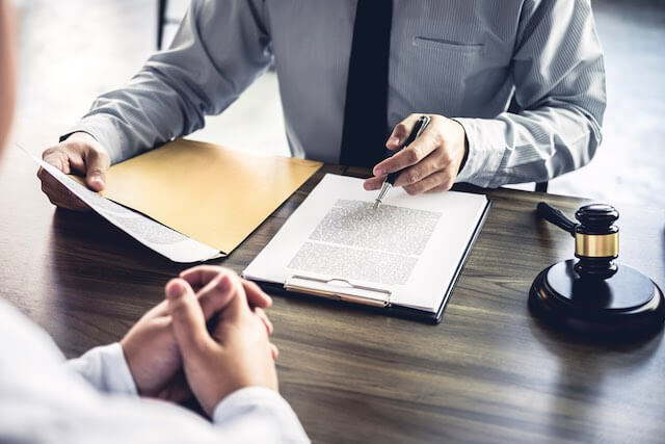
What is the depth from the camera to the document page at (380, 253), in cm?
106.9
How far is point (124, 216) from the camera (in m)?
1.083
